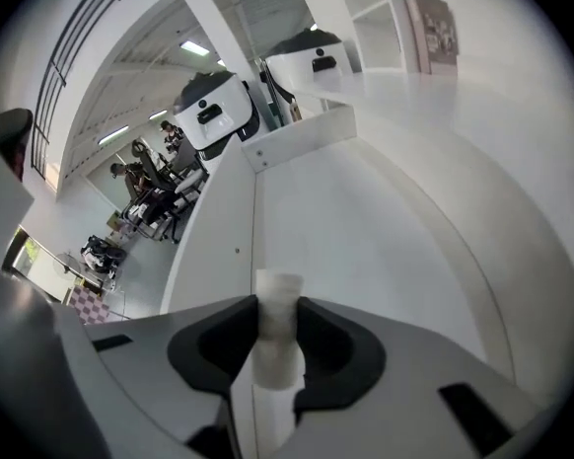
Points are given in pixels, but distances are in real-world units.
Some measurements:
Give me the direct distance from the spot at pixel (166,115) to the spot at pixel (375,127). ~707.3 cm
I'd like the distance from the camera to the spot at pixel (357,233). ~19.6 cm
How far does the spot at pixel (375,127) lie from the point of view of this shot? ~24.2 cm
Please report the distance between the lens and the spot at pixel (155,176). ~133.3 cm
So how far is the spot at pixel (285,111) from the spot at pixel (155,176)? ~160.3 cm
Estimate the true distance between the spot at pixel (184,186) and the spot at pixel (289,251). ~170.7 cm
